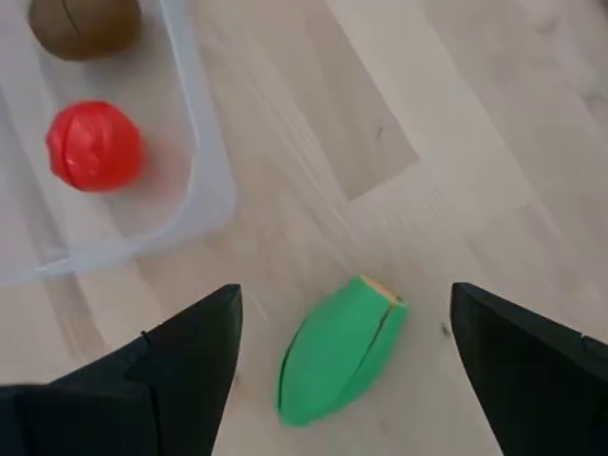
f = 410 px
**Question:** Which side of the frame, right or left, holds the brown kiwi?
a) right
b) left
**Answer:** b

**Question:** If the robot turns its camera a little to the right, does the glossy red tomato located at <94, 141> move toward the middle of the view?
a) yes
b) no
**Answer:** b

**Question:** Reading the picture like a line of English text, which of the brown kiwi or the green oval fruit located at <338, 352> would you reach last?
a) the brown kiwi
b) the green oval fruit
**Answer:** b

**Question:** From the camera's spot, on which side of the green oval fruit located at <338, 352> should I tell someone to look for the glossy red tomato located at <94, 141>, left or right?
a) left
b) right
**Answer:** a

